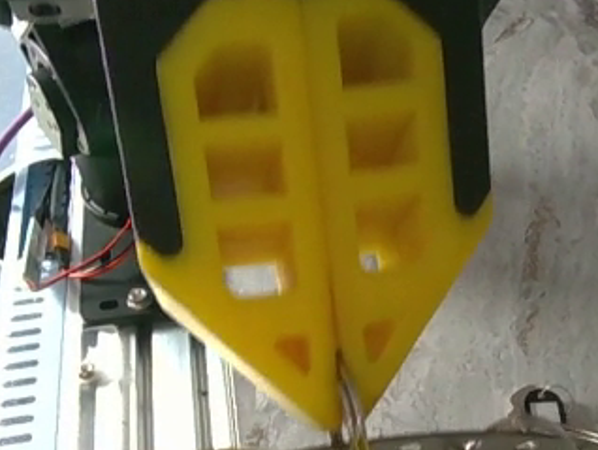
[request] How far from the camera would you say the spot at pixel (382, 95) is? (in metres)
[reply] 0.101
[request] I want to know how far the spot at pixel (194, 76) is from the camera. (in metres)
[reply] 0.097
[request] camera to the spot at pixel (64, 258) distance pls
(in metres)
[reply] 0.466
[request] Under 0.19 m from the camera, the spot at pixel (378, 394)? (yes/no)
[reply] Yes.
